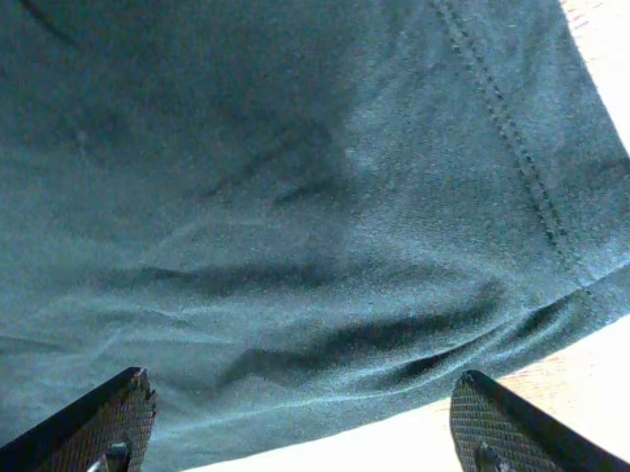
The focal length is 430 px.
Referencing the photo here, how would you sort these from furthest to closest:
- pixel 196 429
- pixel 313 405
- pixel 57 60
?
pixel 196 429
pixel 313 405
pixel 57 60

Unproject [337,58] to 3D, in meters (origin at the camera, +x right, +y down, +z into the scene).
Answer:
(0.007, -0.052, 0.125)

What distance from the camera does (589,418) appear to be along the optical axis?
162 mm

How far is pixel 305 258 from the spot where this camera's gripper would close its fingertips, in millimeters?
73

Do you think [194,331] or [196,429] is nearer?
[194,331]

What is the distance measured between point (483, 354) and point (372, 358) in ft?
0.138

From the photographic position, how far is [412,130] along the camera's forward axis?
0.426 ft

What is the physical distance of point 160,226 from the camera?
0.177 metres

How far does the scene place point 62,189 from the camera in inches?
7.26

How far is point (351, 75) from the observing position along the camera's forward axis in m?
0.127

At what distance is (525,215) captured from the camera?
13.2 centimetres

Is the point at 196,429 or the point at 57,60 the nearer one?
the point at 57,60

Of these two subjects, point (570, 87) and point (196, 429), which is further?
point (196, 429)

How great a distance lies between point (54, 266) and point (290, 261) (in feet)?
0.423

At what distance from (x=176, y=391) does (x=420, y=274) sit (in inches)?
6.09

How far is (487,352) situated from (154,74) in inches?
6.18

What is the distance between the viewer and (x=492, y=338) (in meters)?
0.156

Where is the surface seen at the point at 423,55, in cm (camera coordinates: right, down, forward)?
(3.0, -5.0, 11.9)

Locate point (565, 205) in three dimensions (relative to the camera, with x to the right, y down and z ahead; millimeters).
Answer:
(74, -9, 127)

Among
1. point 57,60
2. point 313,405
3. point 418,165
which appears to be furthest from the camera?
point 313,405

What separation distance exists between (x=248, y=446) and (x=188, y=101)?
192 mm

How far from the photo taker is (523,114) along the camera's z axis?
118 mm

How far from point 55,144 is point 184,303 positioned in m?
0.087

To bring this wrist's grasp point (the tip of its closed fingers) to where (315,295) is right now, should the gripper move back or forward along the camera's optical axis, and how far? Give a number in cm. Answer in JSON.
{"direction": "forward", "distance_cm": 7.4}

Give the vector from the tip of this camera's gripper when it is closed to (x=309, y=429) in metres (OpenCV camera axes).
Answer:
(0.000, 0.064, 0.122)

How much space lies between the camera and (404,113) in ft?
0.420

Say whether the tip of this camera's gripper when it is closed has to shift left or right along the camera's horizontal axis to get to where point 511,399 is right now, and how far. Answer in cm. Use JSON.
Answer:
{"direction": "right", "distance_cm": 3.8}
